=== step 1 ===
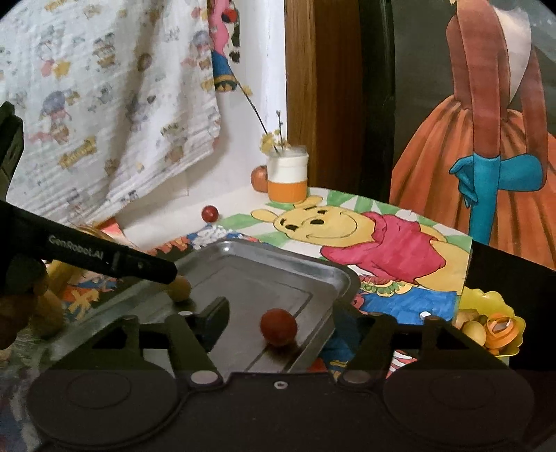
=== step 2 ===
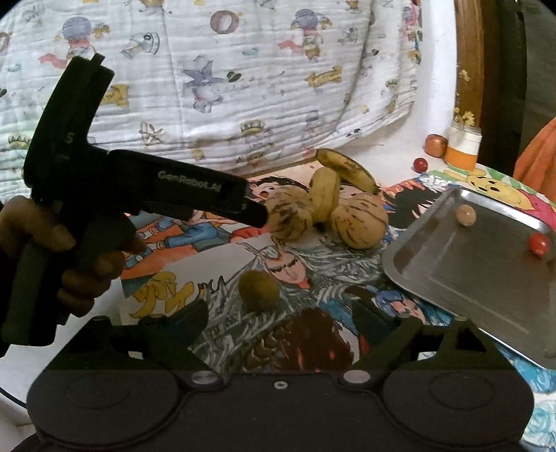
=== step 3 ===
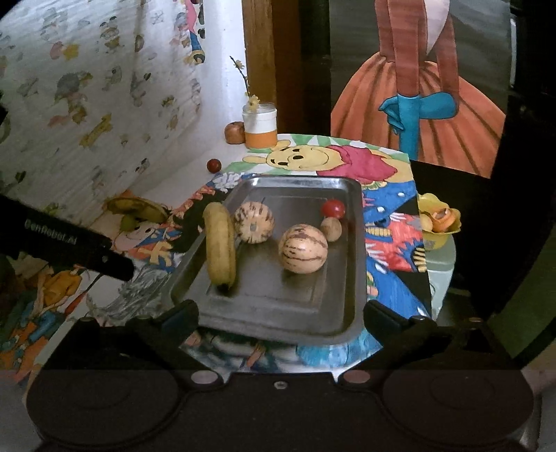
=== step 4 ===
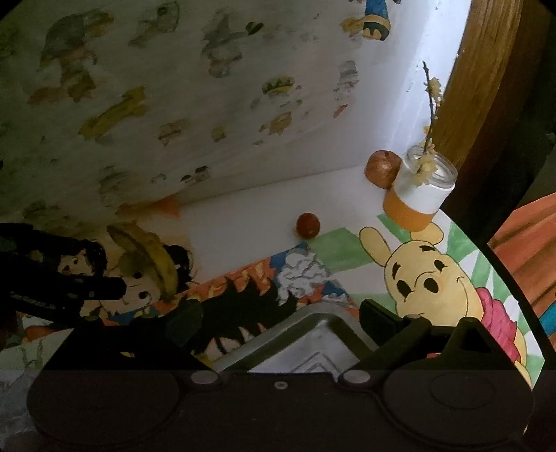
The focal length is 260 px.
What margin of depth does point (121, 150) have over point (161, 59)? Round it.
About 0.05 meters.
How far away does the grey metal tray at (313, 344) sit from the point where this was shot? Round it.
About 0.24 meters.
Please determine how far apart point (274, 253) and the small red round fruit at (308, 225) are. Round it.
About 0.05 meters.
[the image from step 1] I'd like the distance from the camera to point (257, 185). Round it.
About 0.58 meters.
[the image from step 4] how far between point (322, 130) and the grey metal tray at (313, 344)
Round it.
About 0.29 meters.
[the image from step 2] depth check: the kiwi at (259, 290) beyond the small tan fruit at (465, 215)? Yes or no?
No.
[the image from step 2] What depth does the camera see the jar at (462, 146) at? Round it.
About 0.45 meters.
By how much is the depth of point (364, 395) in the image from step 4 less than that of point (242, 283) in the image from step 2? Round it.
0.13 meters.
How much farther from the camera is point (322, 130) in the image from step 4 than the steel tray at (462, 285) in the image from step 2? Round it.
0.16 meters.
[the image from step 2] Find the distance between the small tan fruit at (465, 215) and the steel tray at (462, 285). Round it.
About 0.12 meters.
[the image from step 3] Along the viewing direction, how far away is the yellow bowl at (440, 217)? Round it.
About 0.63 meters.
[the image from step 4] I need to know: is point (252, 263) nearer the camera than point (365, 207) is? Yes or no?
Yes.
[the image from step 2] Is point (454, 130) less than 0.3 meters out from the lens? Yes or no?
No.
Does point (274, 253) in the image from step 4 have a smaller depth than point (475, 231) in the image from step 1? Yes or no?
Yes.
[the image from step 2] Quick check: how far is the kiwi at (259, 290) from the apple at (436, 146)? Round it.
About 0.61 meters.
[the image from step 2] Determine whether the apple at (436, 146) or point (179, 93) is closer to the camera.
Point (179, 93).
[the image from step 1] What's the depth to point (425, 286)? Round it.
About 0.25 meters.
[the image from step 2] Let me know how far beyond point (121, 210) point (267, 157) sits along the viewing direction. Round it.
About 0.23 meters.
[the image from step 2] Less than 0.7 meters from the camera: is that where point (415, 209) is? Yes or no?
Yes.
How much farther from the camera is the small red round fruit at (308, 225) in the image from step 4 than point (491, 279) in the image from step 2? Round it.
0.12 meters.
